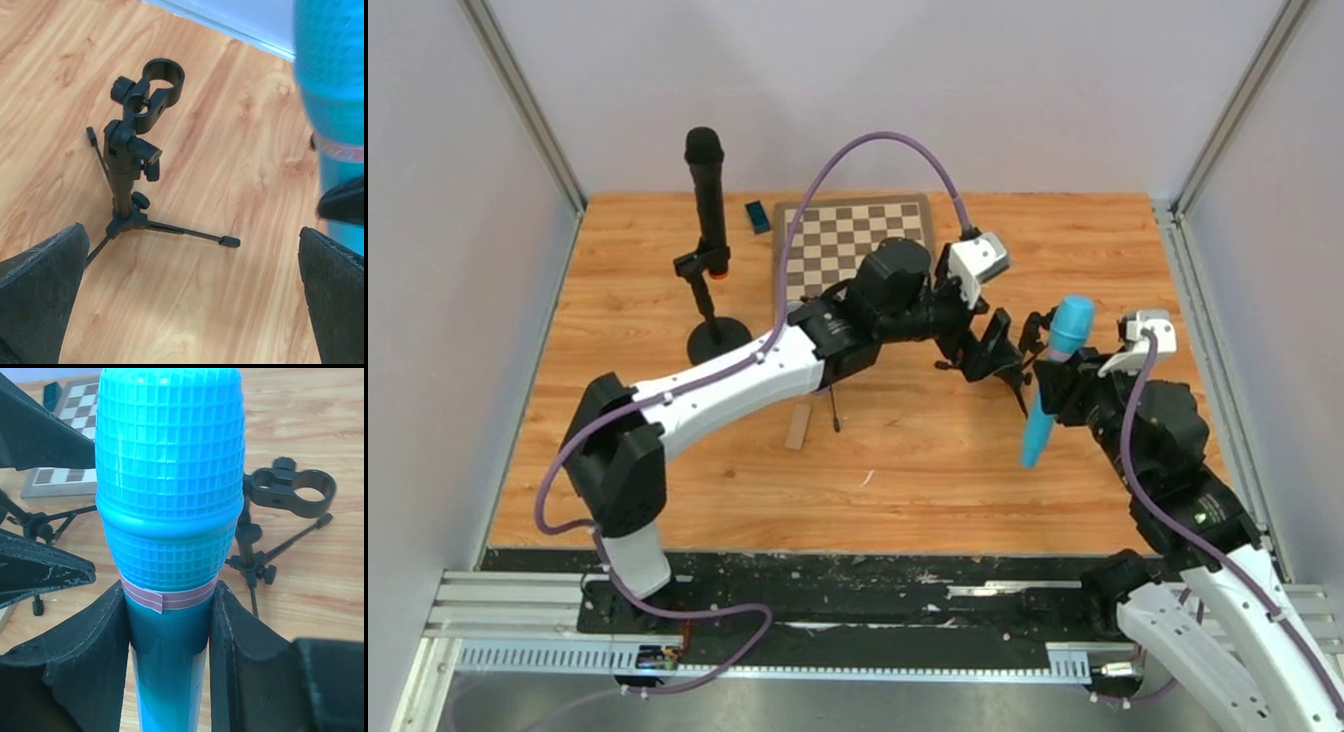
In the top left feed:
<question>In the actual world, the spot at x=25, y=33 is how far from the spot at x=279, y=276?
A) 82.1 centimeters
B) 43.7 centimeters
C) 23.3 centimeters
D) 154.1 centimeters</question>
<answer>B) 43.7 centimeters</answer>
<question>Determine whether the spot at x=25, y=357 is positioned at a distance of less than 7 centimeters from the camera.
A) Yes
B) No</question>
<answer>B) No</answer>
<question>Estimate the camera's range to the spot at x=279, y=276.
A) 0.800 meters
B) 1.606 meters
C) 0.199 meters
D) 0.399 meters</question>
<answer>D) 0.399 meters</answer>
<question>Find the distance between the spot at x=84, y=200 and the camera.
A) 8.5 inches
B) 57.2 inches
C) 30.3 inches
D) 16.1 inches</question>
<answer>D) 16.1 inches</answer>
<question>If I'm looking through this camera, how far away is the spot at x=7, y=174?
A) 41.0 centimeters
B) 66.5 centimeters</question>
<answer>A) 41.0 centimeters</answer>
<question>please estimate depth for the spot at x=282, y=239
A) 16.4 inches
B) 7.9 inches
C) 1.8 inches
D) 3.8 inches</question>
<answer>A) 16.4 inches</answer>
